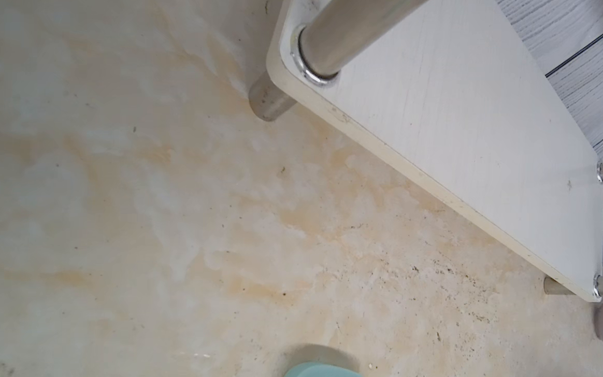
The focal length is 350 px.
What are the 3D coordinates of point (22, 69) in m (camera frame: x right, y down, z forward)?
(-0.123, -0.048, 0.194)

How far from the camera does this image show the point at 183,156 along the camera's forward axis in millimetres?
221

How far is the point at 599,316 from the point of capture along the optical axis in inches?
20.19

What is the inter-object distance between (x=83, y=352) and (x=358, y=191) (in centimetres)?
19.8

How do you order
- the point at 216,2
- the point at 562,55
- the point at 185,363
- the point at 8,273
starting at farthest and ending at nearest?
the point at 562,55
the point at 216,2
the point at 185,363
the point at 8,273

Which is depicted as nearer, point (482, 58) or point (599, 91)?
point (482, 58)

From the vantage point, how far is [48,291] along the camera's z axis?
0.179 meters

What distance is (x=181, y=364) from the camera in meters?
0.197

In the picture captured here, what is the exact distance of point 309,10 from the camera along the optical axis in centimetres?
20.4

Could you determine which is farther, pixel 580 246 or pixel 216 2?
pixel 580 246

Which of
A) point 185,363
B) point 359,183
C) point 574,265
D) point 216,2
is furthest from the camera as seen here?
point 574,265

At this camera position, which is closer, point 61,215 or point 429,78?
point 61,215

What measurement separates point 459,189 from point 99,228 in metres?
0.229

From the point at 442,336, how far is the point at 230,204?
0.233m

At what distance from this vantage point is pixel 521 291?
15.68 inches

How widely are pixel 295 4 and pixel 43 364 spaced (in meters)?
0.202

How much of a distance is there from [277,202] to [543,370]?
43.9cm

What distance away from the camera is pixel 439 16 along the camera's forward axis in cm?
27.1

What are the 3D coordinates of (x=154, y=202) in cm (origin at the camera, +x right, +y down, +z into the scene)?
(-7.8, 0.9, 20.9)

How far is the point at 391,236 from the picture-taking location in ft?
0.971

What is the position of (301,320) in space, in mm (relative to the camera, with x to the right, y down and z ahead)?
(1, 88, 238)

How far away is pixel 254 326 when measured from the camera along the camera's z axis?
0.221 metres

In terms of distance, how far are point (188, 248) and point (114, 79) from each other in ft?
0.296
